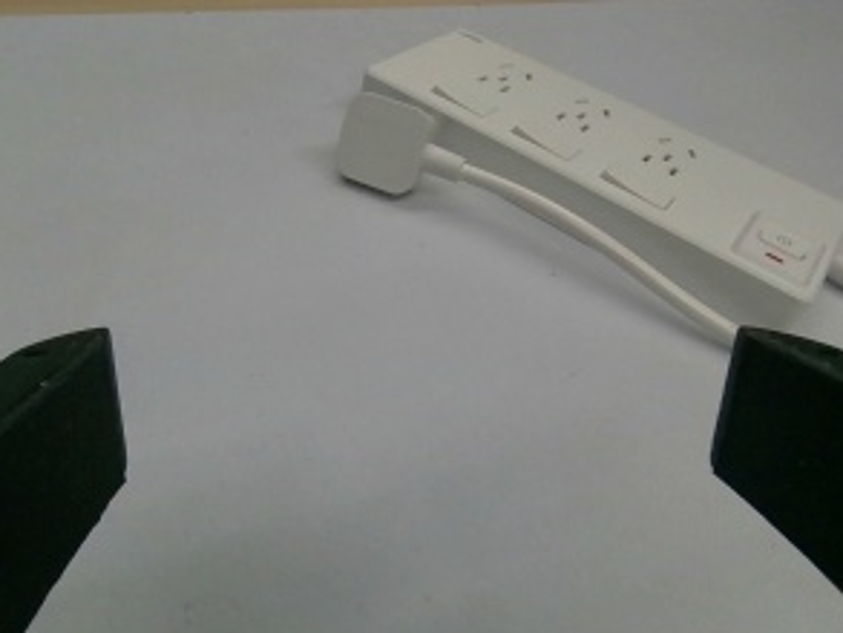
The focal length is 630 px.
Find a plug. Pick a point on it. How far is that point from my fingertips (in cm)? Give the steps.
Where the fingertips would meet: at (432, 356), depth ≈ 11.2 cm
Plug: at (386, 139), depth ≈ 25.9 cm
Forward = object depth - fingertip depth = 25.9 - 11.2 = 14.7 cm
Right of the fingertips ≈ -0.6 cm
Down from the fingertips ≈ -8.8 cm
Straight-line distance = √(forward² + right² + down²) = √(14.7² + (-0.6)² + (-8.8)²) = 17.1 cm
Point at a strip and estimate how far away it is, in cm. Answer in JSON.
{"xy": [614, 159], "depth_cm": 27.0}
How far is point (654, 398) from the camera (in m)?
0.22
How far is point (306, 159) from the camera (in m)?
0.28
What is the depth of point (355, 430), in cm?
19.1
